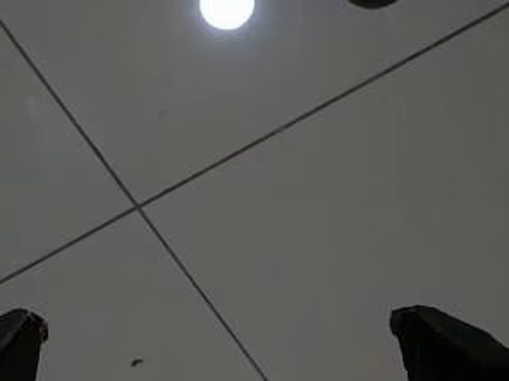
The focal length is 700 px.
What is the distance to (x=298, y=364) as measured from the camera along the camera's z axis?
747mm

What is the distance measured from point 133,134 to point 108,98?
0.126ft

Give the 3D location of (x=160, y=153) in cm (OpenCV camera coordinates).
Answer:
(-8.3, -3.2, 61.8)

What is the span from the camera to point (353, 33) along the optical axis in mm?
572

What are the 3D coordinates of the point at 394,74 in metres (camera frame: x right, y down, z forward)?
(0.110, -0.092, 0.588)

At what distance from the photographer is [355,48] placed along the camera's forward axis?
579 millimetres

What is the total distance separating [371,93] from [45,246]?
1.061 ft

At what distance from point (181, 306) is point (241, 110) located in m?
0.22

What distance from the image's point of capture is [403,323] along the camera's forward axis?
4.56 inches

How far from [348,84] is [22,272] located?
34.5 cm

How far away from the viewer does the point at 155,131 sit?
60.7 centimetres

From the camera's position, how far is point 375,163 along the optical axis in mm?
625

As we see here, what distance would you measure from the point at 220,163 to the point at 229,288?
0.14 meters

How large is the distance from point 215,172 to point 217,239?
72 millimetres

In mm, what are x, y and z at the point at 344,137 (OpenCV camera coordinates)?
(75, -44, 614)

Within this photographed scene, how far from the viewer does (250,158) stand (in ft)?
2.04

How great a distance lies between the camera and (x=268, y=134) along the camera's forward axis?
61.3 centimetres

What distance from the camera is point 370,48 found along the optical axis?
0.58 metres
